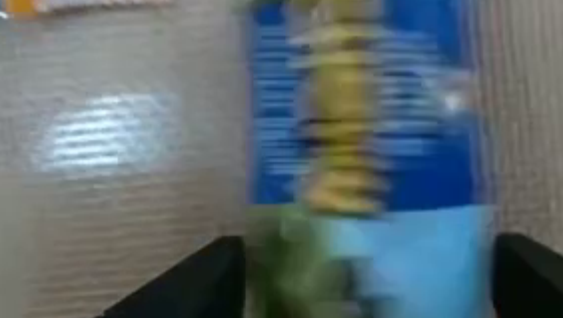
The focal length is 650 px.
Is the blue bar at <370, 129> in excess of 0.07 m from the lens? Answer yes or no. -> yes
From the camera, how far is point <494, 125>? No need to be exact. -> roughly 11 cm
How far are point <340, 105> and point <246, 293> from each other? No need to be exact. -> roughly 4 cm
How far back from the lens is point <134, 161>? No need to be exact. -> roughly 11 cm
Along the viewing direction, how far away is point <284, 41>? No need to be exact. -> roughly 9 cm
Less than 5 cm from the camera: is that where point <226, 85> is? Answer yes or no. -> no
